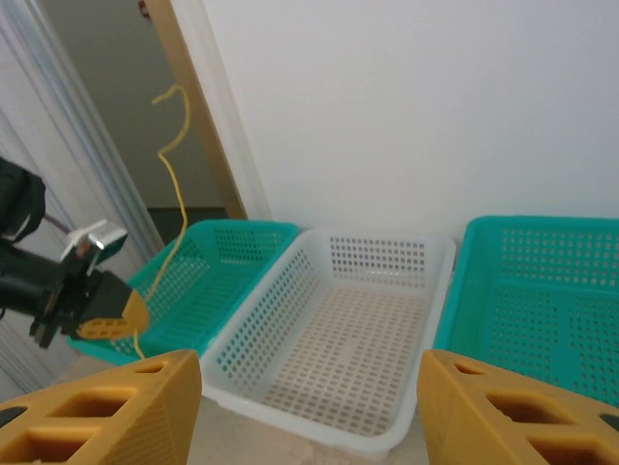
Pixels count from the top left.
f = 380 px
What's the depth of pixel (x=418, y=18) in this frame? In centimeters, please. Digits only.
52
What's the z-distance of pixel (x=414, y=303) from the camera? In centimeters, please. Digits only.
61
Taking 5 centimetres as the threshold, is pixel (x=599, y=414) beyond it from the camera?
yes
I want to know how far pixel (x=149, y=371) is from the camera. In centimeters, please. Digits only.
8
